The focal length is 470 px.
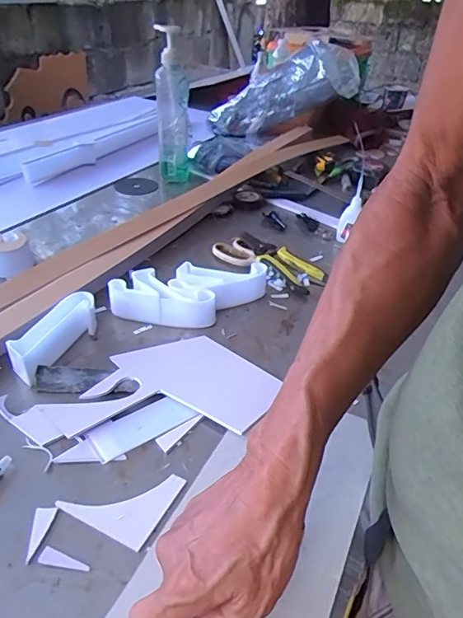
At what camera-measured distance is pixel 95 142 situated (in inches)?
42.46

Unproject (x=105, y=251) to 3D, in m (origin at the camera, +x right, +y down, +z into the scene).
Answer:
(-0.186, -0.085, 0.694)

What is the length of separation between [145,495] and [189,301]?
249 mm

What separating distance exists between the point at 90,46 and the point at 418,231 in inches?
95.96

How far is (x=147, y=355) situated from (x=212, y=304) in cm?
10.7

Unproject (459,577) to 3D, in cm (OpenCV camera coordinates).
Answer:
(10.9, 12.8, 22.4)

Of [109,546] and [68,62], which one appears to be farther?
[68,62]

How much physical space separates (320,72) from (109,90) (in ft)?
5.61

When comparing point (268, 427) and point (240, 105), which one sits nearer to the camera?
point (268, 427)

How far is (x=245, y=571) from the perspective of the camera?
263 mm

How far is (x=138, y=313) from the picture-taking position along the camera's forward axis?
60.0cm

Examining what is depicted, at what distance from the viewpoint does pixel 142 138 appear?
3.930 feet

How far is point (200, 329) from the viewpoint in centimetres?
60.1

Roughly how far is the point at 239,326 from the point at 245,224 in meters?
0.31

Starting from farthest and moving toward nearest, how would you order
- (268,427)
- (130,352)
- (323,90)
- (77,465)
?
(323,90) → (130,352) → (77,465) → (268,427)

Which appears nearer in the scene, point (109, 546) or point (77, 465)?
point (109, 546)

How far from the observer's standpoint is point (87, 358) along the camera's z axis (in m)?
0.55

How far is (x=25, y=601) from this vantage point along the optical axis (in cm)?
33.4

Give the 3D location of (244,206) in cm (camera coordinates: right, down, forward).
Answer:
(2.5, -19.9, 91.2)

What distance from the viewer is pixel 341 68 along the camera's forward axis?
119.7 cm

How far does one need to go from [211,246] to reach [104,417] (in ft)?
1.27

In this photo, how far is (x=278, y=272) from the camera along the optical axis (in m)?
0.70

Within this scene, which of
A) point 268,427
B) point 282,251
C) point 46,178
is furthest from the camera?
point 46,178
